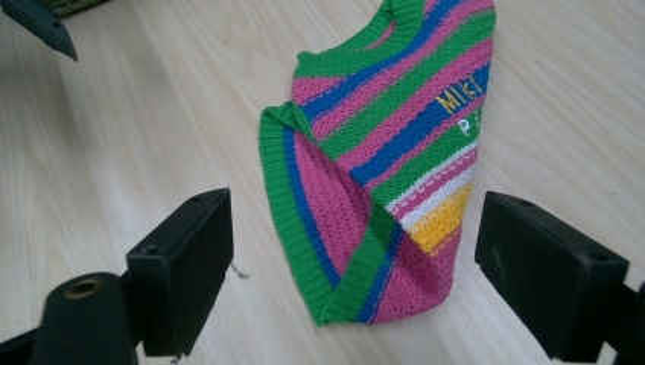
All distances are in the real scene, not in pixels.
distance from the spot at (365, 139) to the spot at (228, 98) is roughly 11 centimetres
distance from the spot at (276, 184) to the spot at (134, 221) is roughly 10 centimetres
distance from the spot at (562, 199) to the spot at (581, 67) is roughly 10 centimetres
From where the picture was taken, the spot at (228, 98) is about 25 centimetres away.
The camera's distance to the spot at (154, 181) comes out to 23 centimetres.
